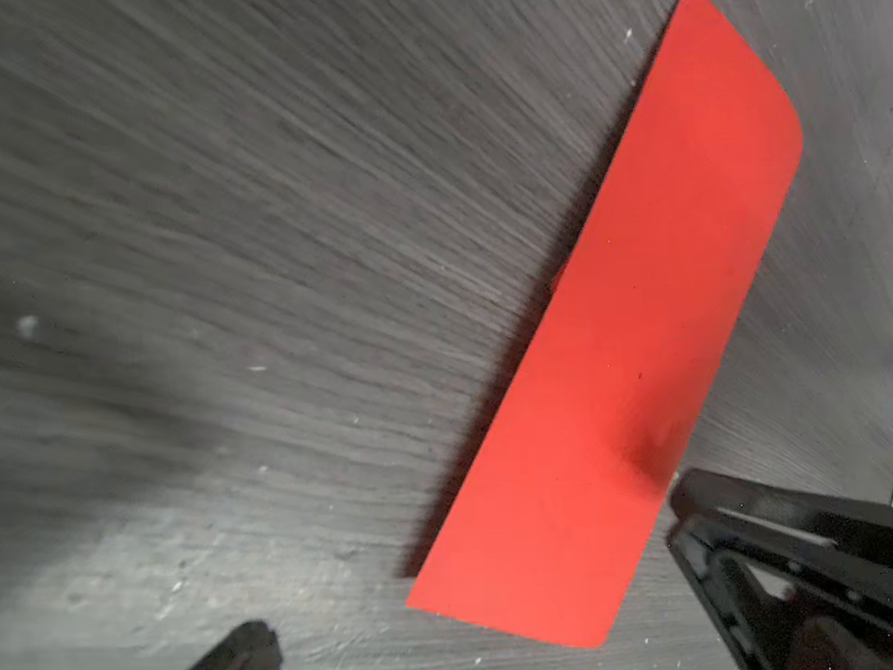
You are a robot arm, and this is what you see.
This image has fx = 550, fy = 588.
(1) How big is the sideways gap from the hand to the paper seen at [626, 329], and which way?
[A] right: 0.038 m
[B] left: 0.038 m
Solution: A
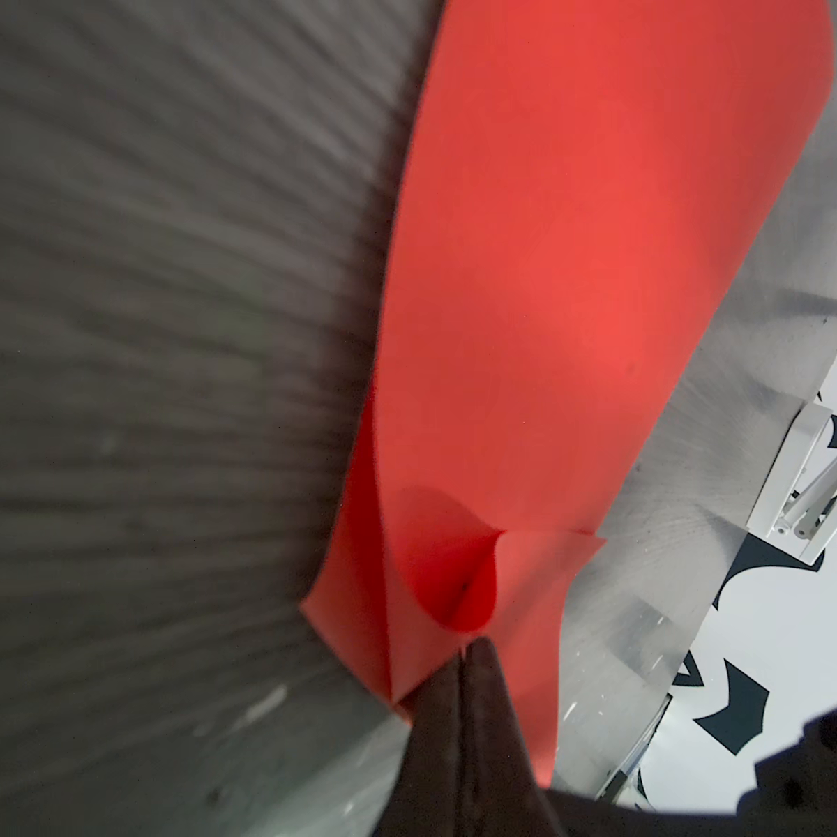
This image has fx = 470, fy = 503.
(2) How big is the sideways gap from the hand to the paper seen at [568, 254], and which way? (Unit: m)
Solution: right: 0.018 m
